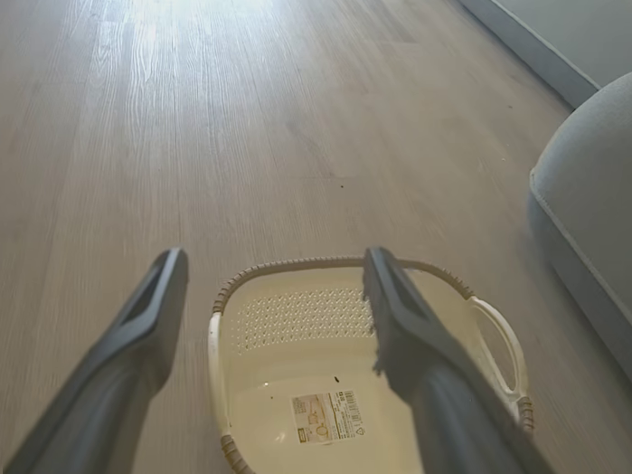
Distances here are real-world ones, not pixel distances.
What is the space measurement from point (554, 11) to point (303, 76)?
70.4cm

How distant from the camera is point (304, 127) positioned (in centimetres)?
93.5

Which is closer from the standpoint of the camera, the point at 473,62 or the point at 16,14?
the point at 16,14

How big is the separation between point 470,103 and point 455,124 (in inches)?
4.92

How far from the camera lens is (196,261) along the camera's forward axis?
0.657 metres

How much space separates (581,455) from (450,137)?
0.661 m

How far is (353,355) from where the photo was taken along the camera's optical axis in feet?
1.945

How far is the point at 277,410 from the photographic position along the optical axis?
53.2 centimetres

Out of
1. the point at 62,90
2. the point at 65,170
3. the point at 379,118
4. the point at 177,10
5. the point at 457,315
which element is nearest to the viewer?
the point at 457,315

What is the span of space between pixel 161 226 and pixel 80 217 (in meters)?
0.127

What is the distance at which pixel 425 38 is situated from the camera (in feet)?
4.438

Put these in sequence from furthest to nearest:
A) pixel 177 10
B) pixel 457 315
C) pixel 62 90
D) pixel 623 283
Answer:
pixel 177 10, pixel 62 90, pixel 623 283, pixel 457 315

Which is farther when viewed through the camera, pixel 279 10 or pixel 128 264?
pixel 279 10

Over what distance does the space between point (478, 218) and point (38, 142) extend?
823 mm

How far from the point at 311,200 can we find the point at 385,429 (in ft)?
1.303

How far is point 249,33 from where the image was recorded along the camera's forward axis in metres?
1.169

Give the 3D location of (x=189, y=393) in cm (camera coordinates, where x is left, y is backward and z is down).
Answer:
(15.4, -53.3, 18.8)

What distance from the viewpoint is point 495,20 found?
1382 mm

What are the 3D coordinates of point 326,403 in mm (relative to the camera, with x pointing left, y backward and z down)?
(-11, -548, 201)

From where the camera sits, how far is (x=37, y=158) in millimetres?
729

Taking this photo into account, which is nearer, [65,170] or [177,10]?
[65,170]

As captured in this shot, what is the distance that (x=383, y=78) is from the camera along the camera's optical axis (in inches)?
44.72

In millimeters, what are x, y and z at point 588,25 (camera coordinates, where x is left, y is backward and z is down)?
(-665, -1074, -518)
